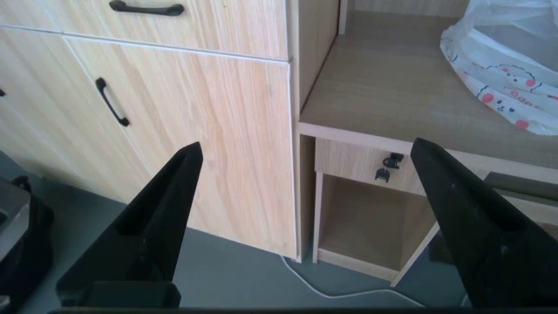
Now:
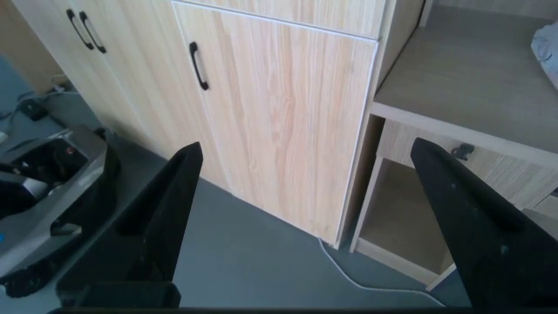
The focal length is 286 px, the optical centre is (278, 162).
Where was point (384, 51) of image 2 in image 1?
[299, 71]
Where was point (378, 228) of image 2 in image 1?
[336, 238]
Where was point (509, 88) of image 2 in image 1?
[427, 90]
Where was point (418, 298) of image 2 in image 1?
[385, 297]
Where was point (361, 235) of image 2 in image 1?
[320, 246]
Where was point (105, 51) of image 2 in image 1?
[4, 94]
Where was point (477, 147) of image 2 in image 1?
[406, 155]
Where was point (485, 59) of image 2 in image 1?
[403, 62]
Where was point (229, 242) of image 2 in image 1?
[188, 276]
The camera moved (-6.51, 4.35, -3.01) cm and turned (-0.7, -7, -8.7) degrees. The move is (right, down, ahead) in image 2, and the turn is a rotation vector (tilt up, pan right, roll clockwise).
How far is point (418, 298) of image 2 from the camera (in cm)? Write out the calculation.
Same point in image 1: (385, 297)
Lens distortion: small
Corrected for the turn = (385, 297) rotated by (0.7, 7, 8.7) degrees = (403, 317)
Parallax in y = 317 - 298 = 19 px
Pixels from centre = 317 - 162 = 155 px
Depth = (focal length * move down - pixels from centre * move ahead) / parallax = (286 * 4.35 - 155 * (-3.01)) / 19 = (1244.1 - (-466.55)) / 19 = 1710.65 / 19 = 90.0 cm
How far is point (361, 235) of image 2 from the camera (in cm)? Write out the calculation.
Same point in image 1: (320, 246)
Lens distortion: small
Corrected for the turn = (320, 246) rotated by (0.7, 7, 8.7) degrees = (343, 252)
Parallax in x = 343 - 361 = -18 px
Pixels from centre = 343 - 278 = 65 px
Depth = (focal length * move right - pixels from centre * move ahead) / parallax = (286 * (-6.51) - 65 * (-3.01)) / (-18) = (-1861.86 - (-195.65)) / (-18) = -1666.21 / (-18) = 92.6 cm
